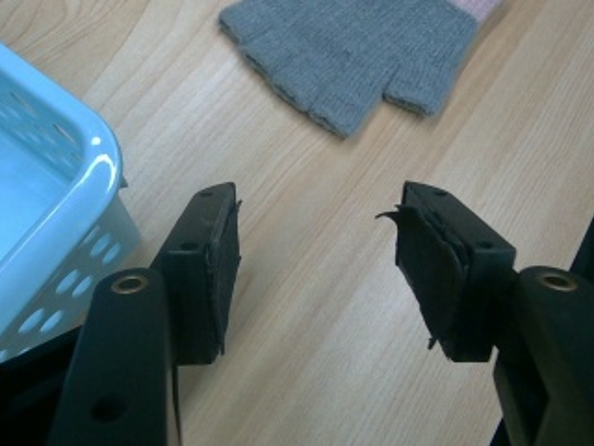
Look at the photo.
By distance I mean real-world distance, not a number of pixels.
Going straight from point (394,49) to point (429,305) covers 17 centimeters.
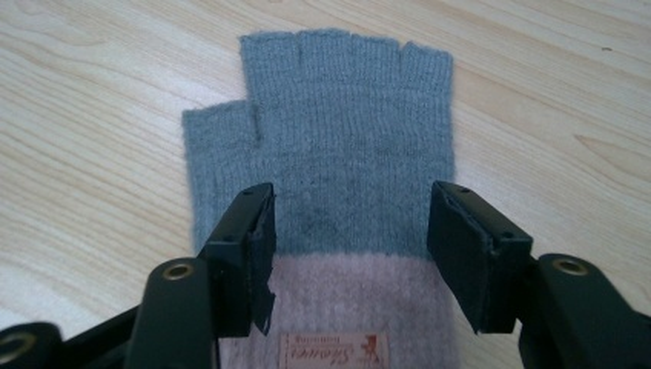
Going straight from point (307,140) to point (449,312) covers 8 centimeters.
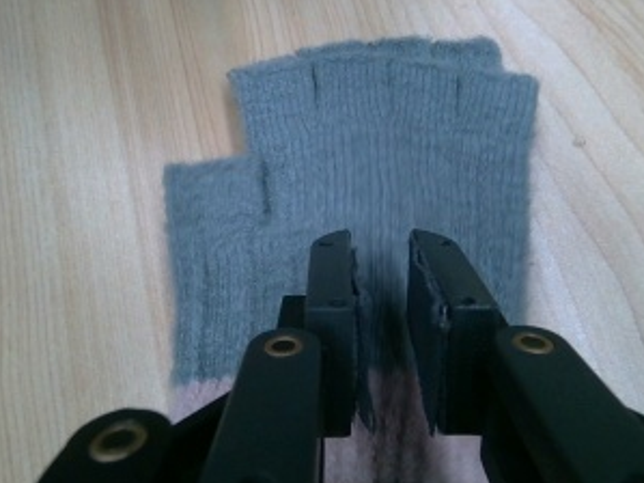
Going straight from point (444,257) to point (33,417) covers 14 centimeters.
